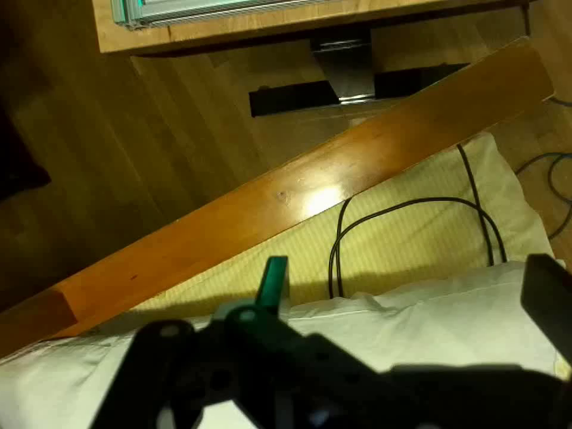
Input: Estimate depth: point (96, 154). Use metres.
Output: About 1.556 metres.
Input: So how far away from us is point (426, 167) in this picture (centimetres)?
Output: About 56.5 centimetres.
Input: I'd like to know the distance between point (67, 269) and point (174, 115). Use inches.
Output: About 26.6 inches.
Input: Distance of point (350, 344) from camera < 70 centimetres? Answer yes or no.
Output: Yes.
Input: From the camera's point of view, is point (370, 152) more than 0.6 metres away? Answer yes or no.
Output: No.
